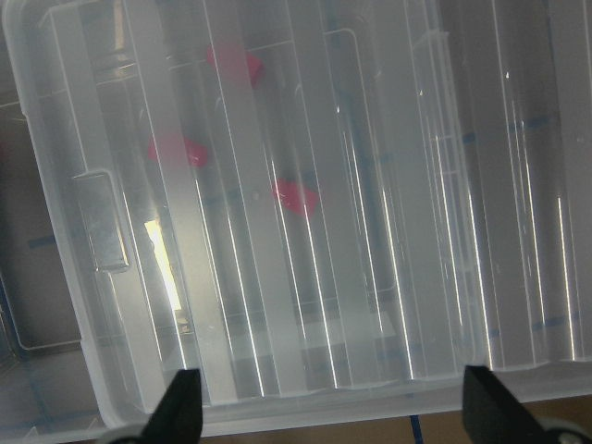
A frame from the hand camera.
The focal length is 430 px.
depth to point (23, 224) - 21.2 in
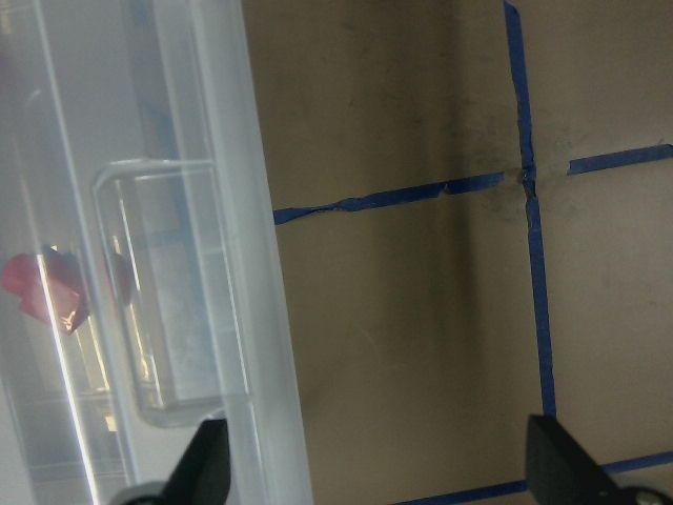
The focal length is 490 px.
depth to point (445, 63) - 12.7 in
